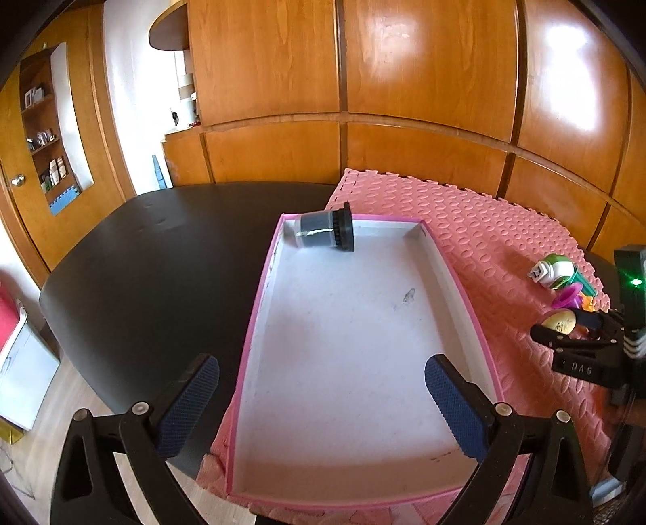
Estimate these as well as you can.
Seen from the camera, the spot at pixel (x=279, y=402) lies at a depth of 167 millimeters.
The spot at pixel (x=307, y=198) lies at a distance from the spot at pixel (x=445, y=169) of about 307 millimeters.
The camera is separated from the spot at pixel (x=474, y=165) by 418 millimeters.
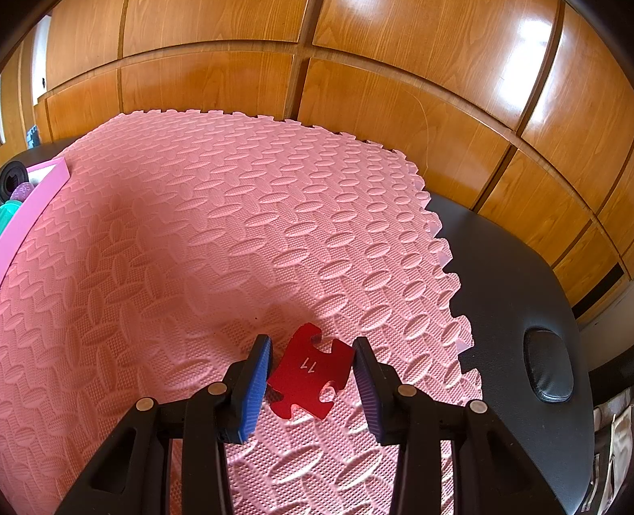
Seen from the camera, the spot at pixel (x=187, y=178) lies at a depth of 204 millimeters.
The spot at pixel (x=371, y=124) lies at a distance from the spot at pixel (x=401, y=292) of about 302 millimeters.
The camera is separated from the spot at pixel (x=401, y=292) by 170 millimeters.
